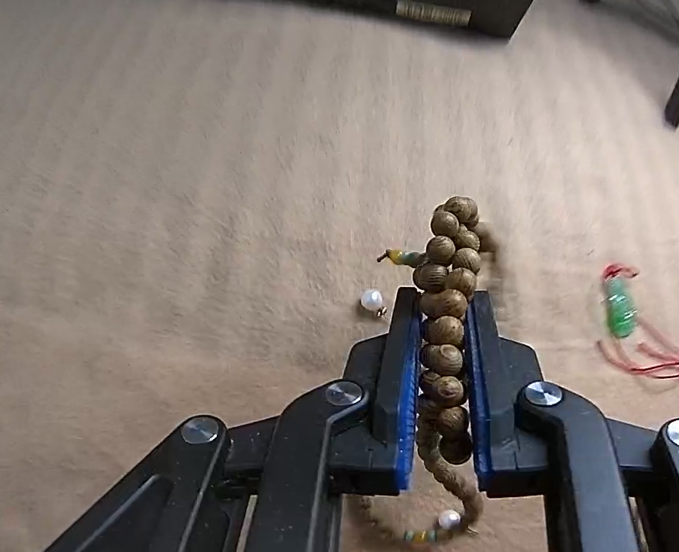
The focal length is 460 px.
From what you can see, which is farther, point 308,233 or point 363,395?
point 308,233

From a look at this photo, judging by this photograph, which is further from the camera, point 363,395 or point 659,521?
point 363,395

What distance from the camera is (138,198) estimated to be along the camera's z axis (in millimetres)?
206

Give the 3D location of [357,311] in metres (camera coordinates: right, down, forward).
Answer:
(0.007, 0.015, 0.195)

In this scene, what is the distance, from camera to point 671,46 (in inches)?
10.85

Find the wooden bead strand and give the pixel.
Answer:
[446,312]

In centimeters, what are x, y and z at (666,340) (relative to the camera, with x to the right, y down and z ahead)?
(16.0, 4.1, 19.1)

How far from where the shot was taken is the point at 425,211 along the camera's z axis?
212mm

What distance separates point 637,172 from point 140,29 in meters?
0.320

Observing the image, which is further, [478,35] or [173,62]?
[478,35]

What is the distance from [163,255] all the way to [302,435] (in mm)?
149

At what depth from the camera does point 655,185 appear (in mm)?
224

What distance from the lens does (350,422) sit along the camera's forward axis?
0.253 feet

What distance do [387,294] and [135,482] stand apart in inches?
5.81

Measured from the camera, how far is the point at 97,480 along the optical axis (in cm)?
16.4

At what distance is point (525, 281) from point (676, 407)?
105 mm

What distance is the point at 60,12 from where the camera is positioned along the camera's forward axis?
247 mm

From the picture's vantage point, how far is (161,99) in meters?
0.226
